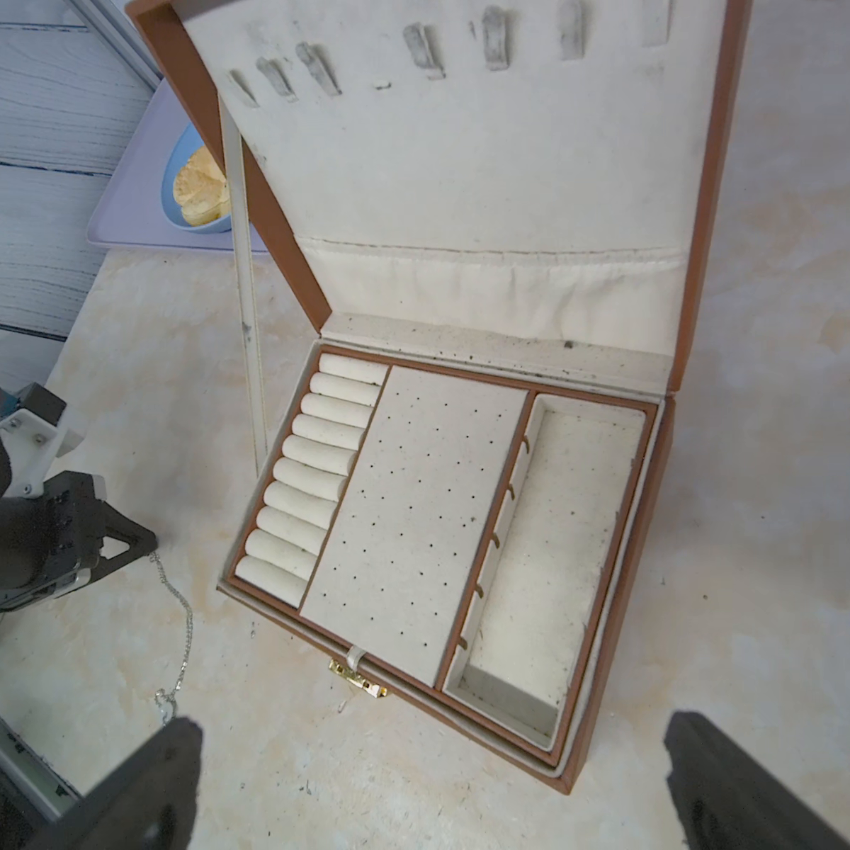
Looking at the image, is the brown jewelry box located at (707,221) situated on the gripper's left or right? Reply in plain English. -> In the photo, the brown jewelry box located at (707,221) is found to the right of the gripper.
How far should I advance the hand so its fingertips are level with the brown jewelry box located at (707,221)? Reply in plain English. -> For the fingertips to be even with the brown jewelry box located at (707,221), the arm must advance 4.6 inches.
